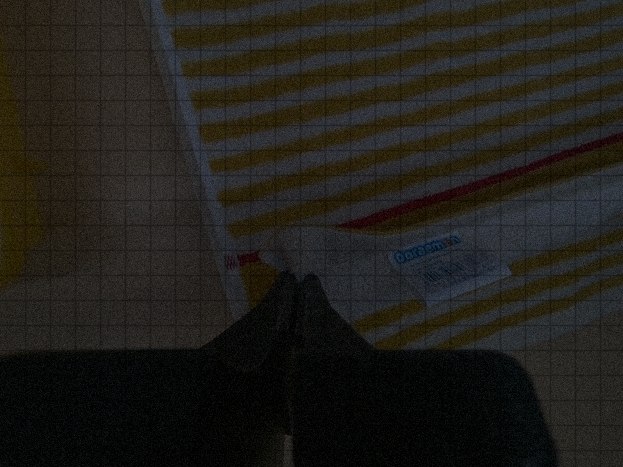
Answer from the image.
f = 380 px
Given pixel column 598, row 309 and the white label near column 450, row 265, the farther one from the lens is pixel column 598, row 309.
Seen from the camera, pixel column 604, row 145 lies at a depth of 9.5 inches.
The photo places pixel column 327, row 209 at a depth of 8.0 inches.
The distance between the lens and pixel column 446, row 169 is 8.5 inches.
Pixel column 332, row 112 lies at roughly 7.9 inches from the camera.
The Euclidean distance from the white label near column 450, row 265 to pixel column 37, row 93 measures 8.2 inches.
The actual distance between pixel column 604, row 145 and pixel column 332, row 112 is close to 7.1 inches.
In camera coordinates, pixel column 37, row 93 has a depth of 7.1 inches.
